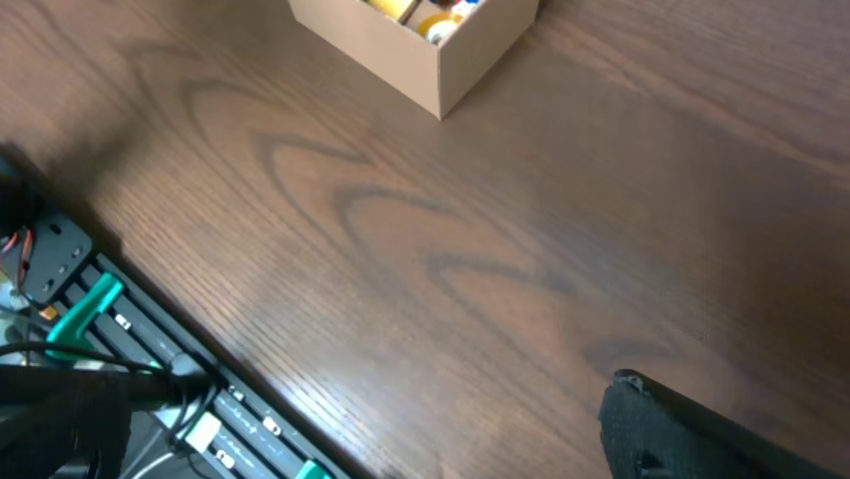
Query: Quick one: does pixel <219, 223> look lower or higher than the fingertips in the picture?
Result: higher
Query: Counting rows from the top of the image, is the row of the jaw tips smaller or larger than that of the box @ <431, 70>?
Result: larger
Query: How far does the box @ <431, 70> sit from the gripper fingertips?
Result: 33.5 centimeters
